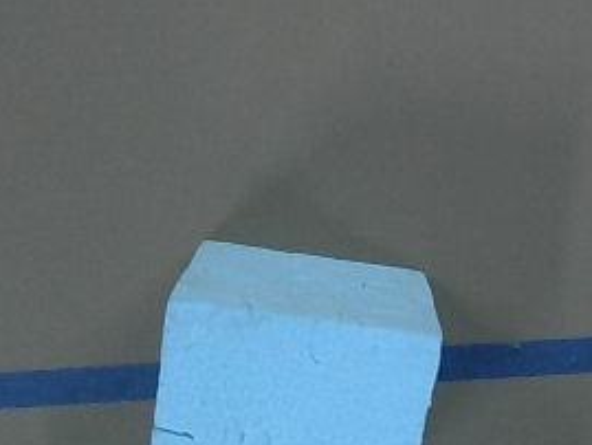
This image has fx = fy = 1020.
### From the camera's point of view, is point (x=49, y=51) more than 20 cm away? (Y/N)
Y.

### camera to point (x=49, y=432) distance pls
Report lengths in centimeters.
28.4

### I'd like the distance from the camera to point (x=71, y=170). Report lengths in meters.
0.270

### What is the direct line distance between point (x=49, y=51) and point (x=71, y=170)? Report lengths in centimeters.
3.1

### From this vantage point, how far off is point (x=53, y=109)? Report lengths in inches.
10.5

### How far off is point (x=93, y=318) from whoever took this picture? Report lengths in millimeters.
278

